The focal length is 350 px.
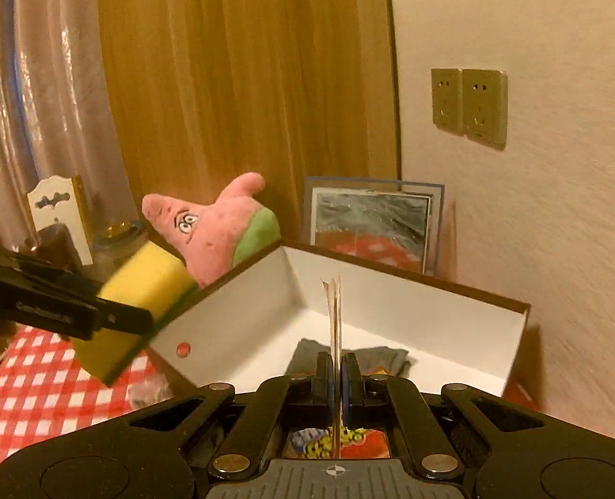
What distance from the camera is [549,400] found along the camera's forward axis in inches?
11.51

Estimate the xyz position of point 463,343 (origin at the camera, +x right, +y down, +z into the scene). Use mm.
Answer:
(178, 106, 367)

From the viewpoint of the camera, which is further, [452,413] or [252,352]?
[252,352]

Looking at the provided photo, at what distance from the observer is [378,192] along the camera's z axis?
498 millimetres

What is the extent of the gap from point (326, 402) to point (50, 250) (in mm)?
589

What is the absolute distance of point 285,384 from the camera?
0.089m

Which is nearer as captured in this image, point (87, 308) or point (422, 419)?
point (422, 419)

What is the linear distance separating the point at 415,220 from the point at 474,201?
0.088 metres

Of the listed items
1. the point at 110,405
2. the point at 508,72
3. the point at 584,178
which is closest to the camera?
the point at 584,178

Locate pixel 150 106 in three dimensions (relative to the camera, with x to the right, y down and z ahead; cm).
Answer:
(-26.7, -24.3, 52.4)

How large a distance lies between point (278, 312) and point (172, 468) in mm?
472

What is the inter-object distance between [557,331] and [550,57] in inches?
10.48

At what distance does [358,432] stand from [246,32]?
0.588m

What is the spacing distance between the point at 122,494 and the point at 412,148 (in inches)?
24.37

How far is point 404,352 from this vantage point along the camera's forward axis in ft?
1.300

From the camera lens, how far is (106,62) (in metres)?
0.471

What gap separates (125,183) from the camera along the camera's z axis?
4.434 feet

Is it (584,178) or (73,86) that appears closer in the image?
(584,178)

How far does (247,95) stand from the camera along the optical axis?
0.548m

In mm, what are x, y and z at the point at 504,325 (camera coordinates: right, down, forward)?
(202, 76, 320)

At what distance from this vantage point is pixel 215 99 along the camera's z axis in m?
0.541

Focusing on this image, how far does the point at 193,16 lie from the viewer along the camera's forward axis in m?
0.468

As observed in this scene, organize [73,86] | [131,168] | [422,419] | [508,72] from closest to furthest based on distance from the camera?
[422,419] → [508,72] → [131,168] → [73,86]
